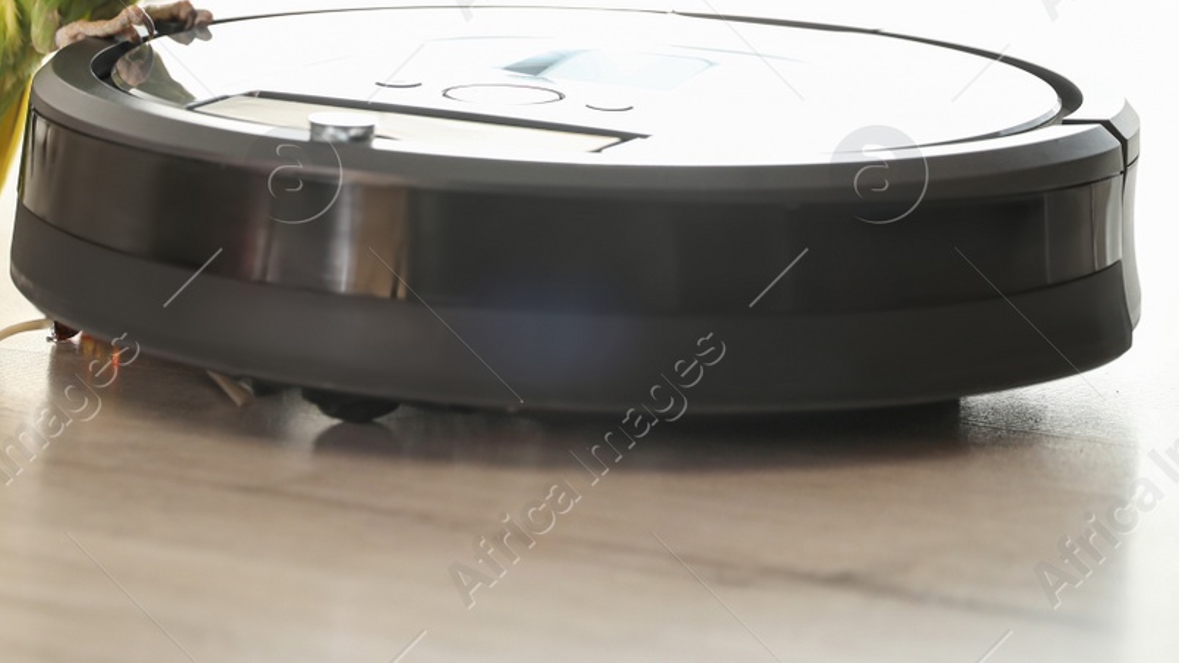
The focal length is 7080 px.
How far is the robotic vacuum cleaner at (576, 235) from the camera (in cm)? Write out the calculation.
Edges: (14, 207), (1130, 207)
True size ≈ 29.5 cm
Size in pixels = 1130 - 14 = 1116 px
Distance from the camera = focal length × true size / size in pixels = 7080 × 29.5 / 1116 = 187.2 cm
